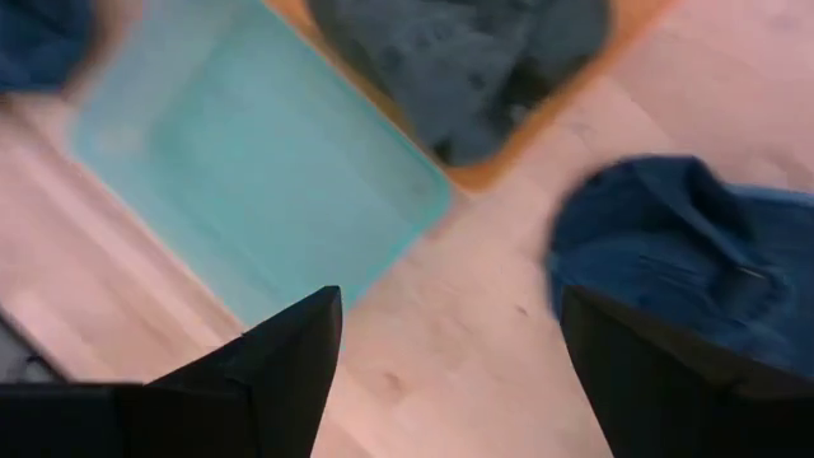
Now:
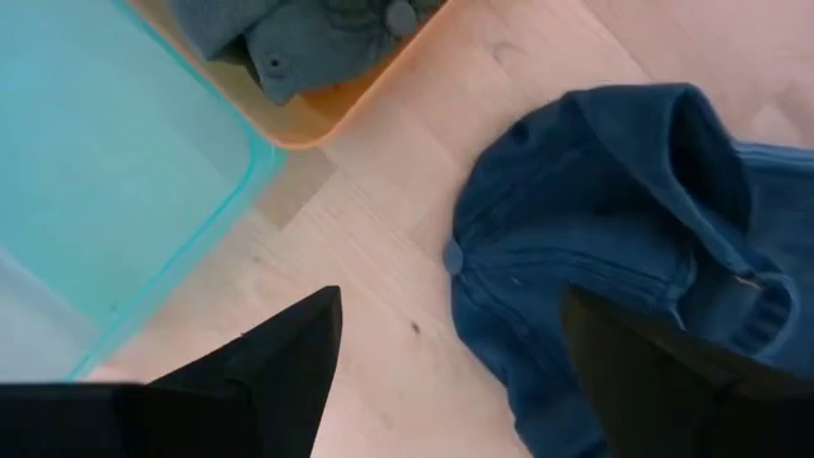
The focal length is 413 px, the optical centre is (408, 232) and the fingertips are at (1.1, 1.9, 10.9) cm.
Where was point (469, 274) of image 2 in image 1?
[562, 272]
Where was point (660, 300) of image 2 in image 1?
[694, 287]
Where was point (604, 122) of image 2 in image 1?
[648, 176]
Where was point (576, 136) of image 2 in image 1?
[632, 182]
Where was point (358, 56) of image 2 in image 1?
[500, 137]
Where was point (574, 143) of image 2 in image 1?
[631, 186]
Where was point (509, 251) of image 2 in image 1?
[589, 256]
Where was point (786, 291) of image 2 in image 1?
[781, 279]
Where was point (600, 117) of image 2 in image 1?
[646, 173]
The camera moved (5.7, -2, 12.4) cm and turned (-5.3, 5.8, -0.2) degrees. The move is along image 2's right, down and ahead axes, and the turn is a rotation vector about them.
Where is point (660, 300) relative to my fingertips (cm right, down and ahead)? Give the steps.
Match in image 1: (694, 287)
Lens distortion: small
With the camera's turn undone = (694, 287) rotated by (5.3, -5.8, 0.2) degrees = (634, 247)
Shift in y = 247 - 300 = -53 px
Pixels from centre = 247 - 232 = 15 px
Depth = (focal length × move down - pixels from centre × move ahead) / shift = (413 × (-2) - 15 × 12.4) / (-53) = (-826 - 186) / (-53) = -1012 / (-53) = 19.1 cm
Right of the camera ≈ 11.8 cm
Down from the camera ≈ 3.2 cm
From the fingertips = (right, down, depth) - fingertips = (11.8, 3.2, 19.1) - (1.1, 1.9, 10.9) = (10.7, 1.3, 8.2) cm
Between the fingers? no
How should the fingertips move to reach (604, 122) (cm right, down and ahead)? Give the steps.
Match in image 1: (648, 176)
Lens distortion: small, but the shift is too small to rely on once the turn is undone
Estimated depth ≈ 14.6 cm
Right of the camera = (x - centre x) × depth / focal length = (604 - 408) × 14.6 / 413 = 6.9 cm
Down from the camera = (y - centre y) × depth / focal length = (122 - 232) × 14.6 / 413 = -3.9 cm
From the fingertips = (right, down, depth) - fingertips = (6.9, -3.9, 14.6) - (1.1, 1.9, 10.9) = (5.8, -5.8, 3.7) cm
Between the fingers? no
